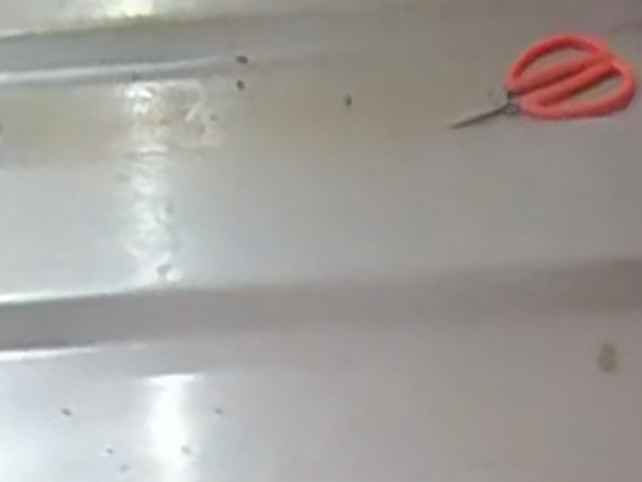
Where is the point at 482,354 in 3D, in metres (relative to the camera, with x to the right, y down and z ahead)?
(0.093, 0.065, 0.602)

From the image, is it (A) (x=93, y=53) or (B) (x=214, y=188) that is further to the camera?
(A) (x=93, y=53)

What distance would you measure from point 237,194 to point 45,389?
16.8 cm

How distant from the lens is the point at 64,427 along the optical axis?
620mm

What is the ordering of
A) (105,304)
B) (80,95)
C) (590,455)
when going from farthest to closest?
(80,95) → (105,304) → (590,455)

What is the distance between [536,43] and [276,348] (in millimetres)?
329

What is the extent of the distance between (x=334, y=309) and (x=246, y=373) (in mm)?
63

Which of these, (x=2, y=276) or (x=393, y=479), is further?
(x=2, y=276)

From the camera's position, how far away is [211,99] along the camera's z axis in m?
0.811

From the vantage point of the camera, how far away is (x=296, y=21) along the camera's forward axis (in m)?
0.841

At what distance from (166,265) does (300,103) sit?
196 millimetres

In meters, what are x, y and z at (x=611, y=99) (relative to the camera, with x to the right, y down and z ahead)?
(0.204, -0.099, 0.728)

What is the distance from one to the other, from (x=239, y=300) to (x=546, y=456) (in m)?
0.204

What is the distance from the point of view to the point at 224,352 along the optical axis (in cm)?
62.3

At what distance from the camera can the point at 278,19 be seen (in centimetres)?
84.8

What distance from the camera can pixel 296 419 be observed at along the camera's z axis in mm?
593

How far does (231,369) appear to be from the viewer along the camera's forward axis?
61.7 cm

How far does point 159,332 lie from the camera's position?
0.640 metres

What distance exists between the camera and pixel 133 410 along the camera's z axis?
61.6 cm

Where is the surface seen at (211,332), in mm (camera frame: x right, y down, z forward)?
(-64, 54, 632)

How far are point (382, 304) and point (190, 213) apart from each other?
0.462 feet

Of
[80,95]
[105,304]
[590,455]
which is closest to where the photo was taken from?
[590,455]

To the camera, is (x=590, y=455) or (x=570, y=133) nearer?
(x=590, y=455)
